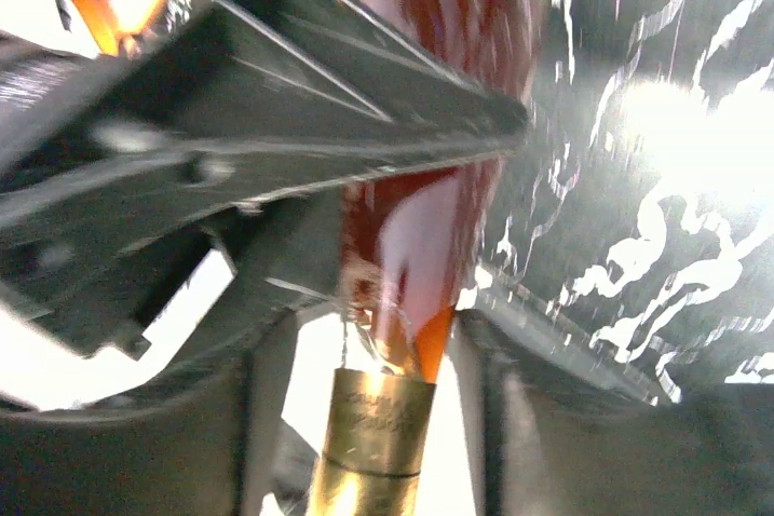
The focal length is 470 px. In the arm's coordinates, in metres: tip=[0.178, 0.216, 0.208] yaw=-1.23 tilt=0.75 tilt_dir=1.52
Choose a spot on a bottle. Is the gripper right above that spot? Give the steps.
Bottle: pixel (415, 214)
Where the gripper would land: (602, 145)
Gap right in the image: about 0.011 m (measured in the arm's xy plane; from this camera angle, the point appears left of the landing spot)
Gap up in the image: about 0.039 m (measured in the arm's xy plane; from this camera angle, the point appears below the landing spot)
Image right, in the arm's axes = (cos(yaw), sin(yaw)) = (cos(-1.23), sin(-1.23)) = (0.334, -0.942)
Image up, in the arm's axes = (-sin(yaw), cos(yaw)) = (0.942, 0.334)
Move = gap right * image right + gap up * image up = 0.011 * (0.334, -0.942) + 0.039 * (0.942, 0.334) = (0.040, 0.003) m
Target = tip + move = (0.178, 0.216) + (0.040, 0.003) = (0.218, 0.219) m
Length of the move = sqrt(0.040^2 + 0.003^2) = 0.040 m
Lined up (within 0.02 m)? 0.040 >= 0.02, so no
